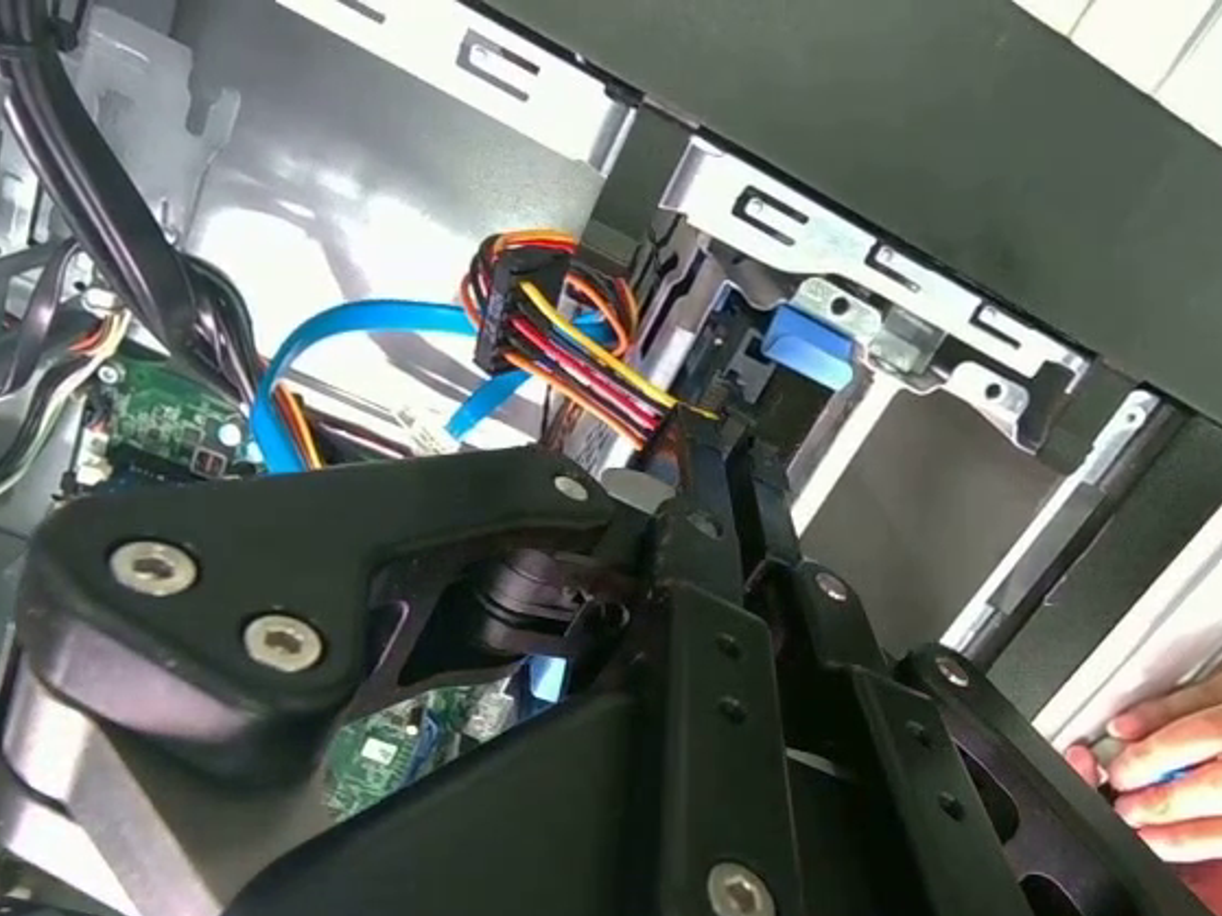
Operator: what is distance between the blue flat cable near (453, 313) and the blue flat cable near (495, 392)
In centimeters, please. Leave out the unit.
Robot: 6.2
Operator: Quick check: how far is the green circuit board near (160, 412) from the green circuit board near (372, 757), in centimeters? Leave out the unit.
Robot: 17.1
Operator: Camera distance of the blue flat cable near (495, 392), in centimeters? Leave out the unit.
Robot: 25.7
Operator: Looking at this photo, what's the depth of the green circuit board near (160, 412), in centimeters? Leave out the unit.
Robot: 30.3
